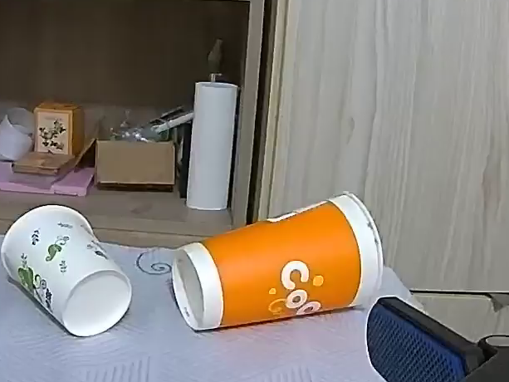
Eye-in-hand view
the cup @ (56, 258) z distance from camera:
15.7 in
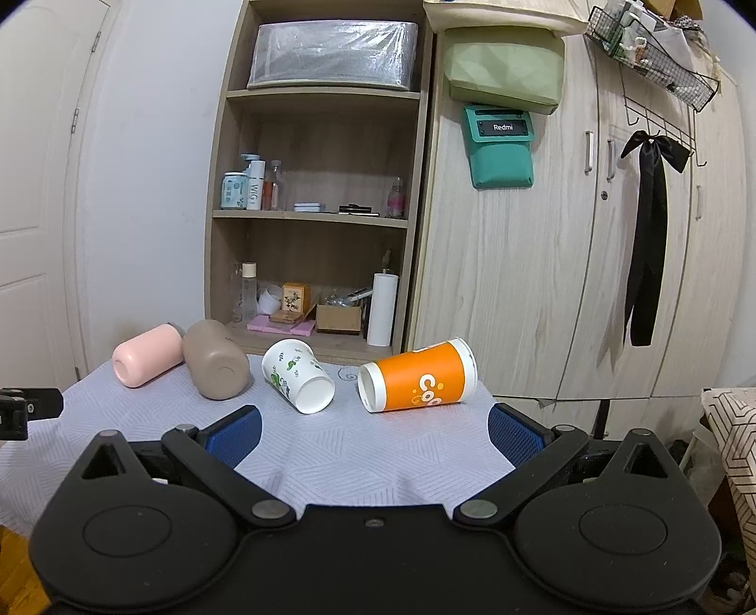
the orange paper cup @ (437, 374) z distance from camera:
16.5 in
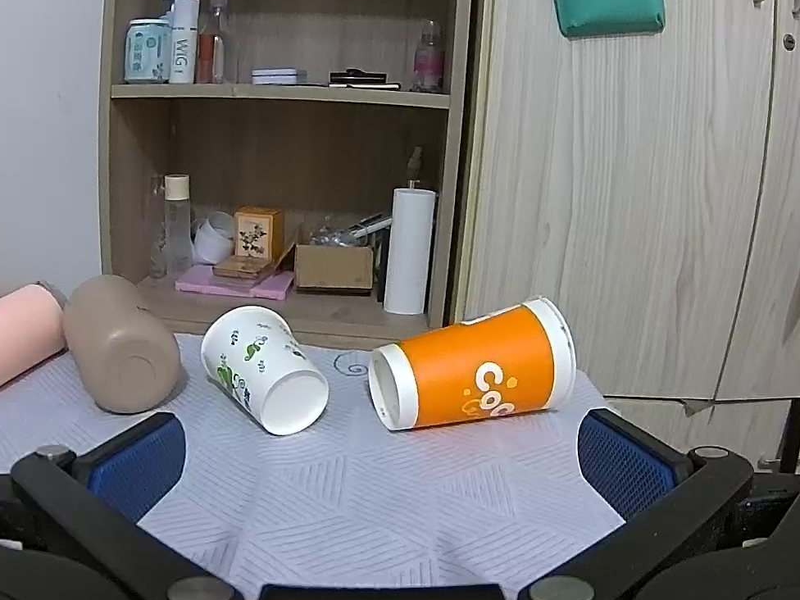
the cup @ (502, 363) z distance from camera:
16.3 in
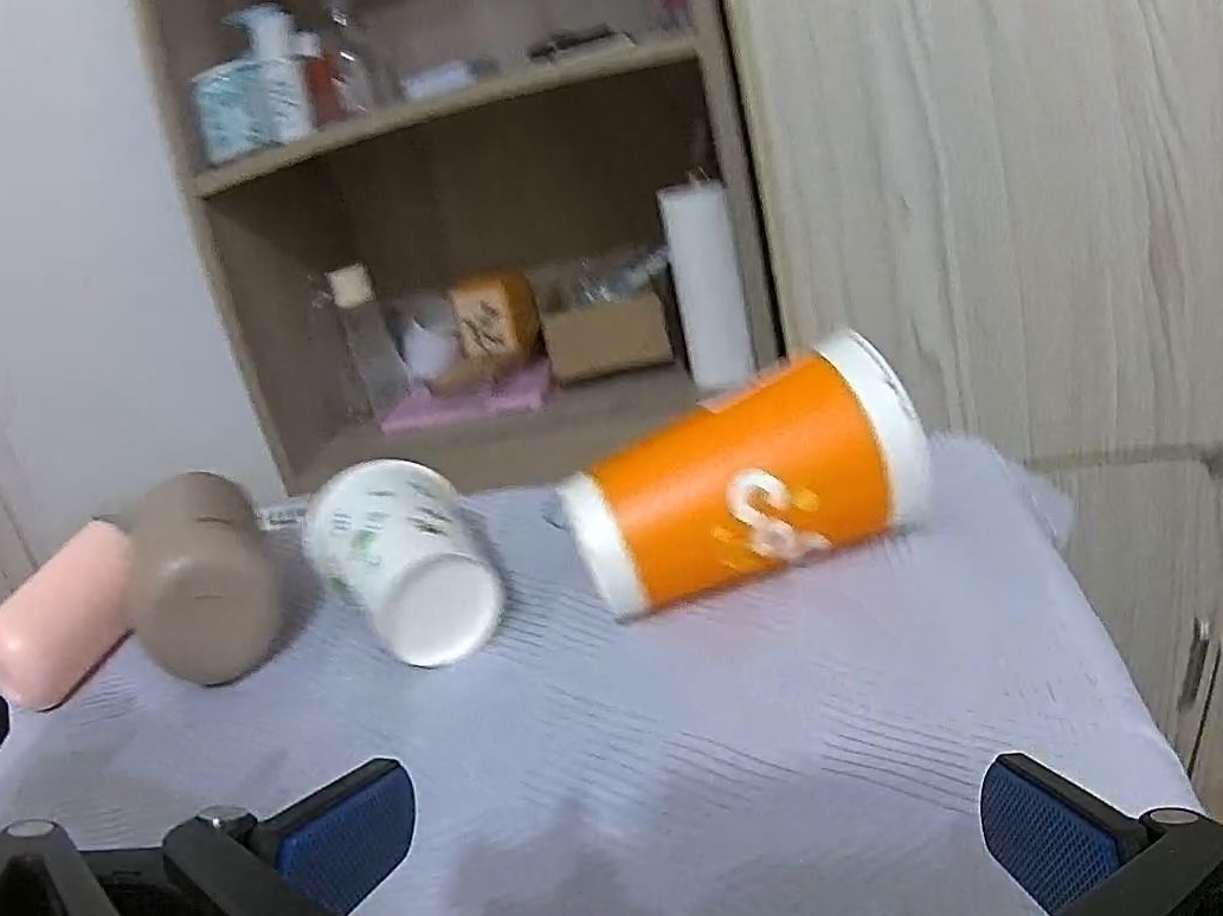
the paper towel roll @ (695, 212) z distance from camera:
27.4 in
